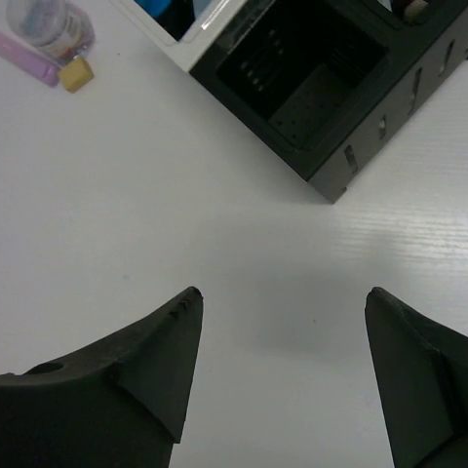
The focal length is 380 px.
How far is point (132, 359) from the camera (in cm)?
8.2
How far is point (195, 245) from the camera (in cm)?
37.8
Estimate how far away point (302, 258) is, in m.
0.35
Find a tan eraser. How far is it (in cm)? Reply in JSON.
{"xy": [76, 73], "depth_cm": 40.2}
